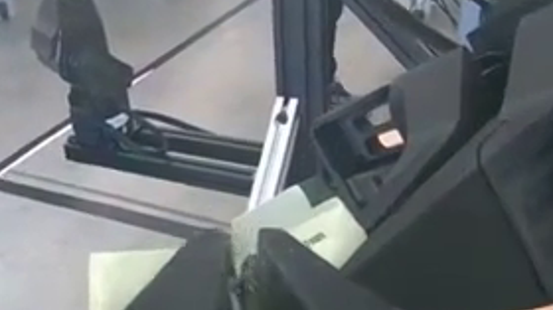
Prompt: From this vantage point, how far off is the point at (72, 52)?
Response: approximately 62.4 cm

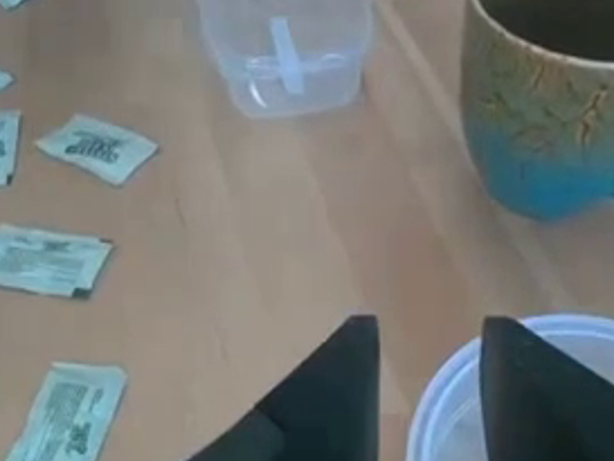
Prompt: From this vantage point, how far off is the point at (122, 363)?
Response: approximately 32.7 cm

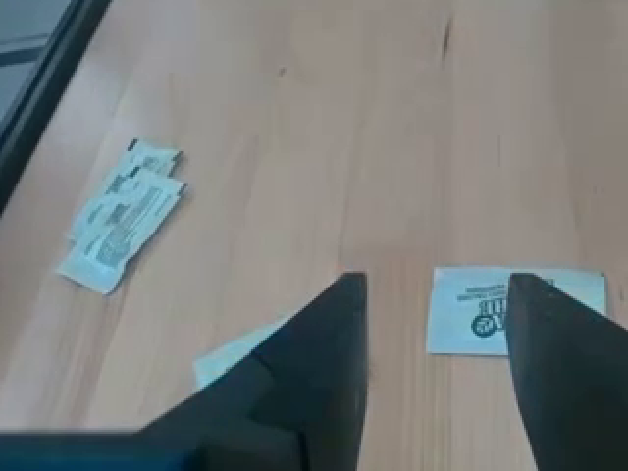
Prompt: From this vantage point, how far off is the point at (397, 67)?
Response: approximately 31.8 cm

